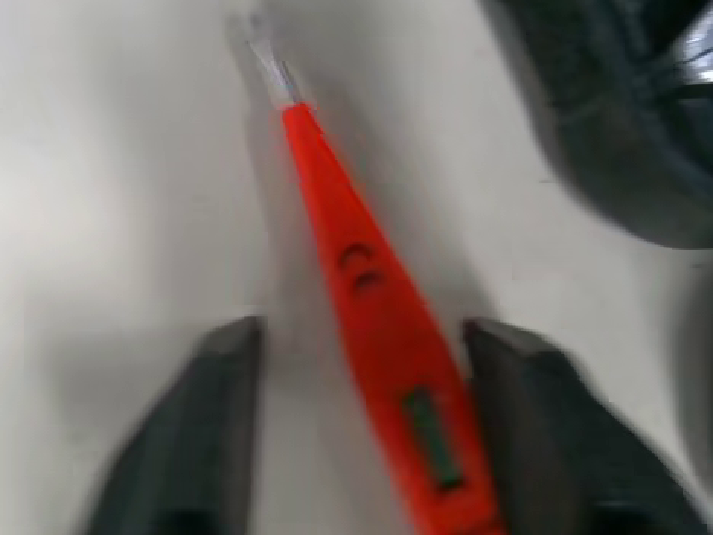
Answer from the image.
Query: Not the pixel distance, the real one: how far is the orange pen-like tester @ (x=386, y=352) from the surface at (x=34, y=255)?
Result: 5.8 centimeters.
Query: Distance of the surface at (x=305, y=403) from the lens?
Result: 9.5 centimeters.
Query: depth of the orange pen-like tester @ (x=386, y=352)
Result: 9.6 centimeters.
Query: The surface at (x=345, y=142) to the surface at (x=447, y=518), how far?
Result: 6.4 centimeters.
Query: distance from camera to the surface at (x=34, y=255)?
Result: 9.4 centimeters.
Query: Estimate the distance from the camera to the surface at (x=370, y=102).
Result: 10.7 centimeters.
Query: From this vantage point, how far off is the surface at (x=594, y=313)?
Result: 10.8 centimeters.
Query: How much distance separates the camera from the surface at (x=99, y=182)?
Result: 9.7 centimeters.
